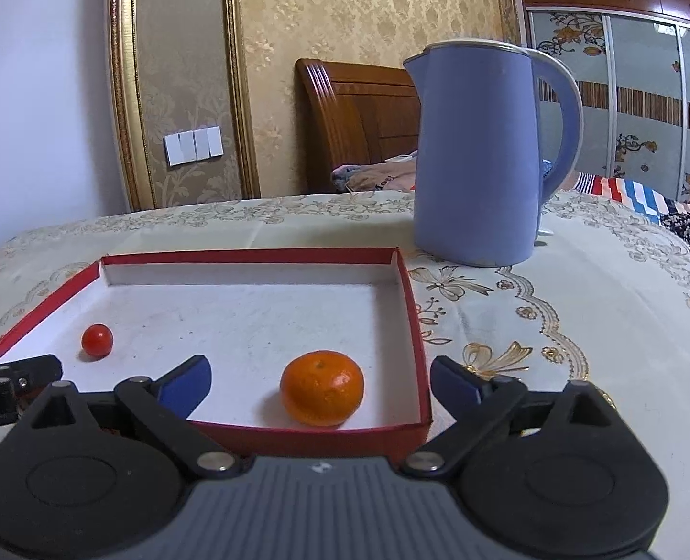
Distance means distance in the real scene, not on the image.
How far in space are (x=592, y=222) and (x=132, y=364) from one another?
0.613m

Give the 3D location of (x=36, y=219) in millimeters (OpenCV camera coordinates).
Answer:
(-844, -164, 696)

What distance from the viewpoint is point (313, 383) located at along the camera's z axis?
17.2 cm

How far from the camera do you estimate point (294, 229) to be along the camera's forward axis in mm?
465

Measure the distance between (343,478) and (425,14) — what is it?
2.037m

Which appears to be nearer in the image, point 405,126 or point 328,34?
point 328,34

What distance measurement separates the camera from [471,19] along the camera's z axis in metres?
1.729

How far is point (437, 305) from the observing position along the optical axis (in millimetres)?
286

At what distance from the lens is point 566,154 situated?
33.4 cm

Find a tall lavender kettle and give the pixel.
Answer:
(479, 156)

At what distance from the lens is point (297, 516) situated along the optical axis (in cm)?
4.4

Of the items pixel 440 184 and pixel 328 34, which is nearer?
pixel 440 184

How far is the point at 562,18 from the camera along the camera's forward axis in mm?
2178

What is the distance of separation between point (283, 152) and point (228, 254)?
95.2 centimetres

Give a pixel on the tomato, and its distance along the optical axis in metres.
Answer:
(97, 339), 0.222 metres

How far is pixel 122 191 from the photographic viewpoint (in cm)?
87.2

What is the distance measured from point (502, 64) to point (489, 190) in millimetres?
129

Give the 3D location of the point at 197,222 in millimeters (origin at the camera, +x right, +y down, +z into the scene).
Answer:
(-231, -91, 524)

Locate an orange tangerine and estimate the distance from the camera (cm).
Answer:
(322,388), 17.0 cm

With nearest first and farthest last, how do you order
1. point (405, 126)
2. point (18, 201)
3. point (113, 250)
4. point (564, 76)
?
point (564, 76)
point (113, 250)
point (18, 201)
point (405, 126)
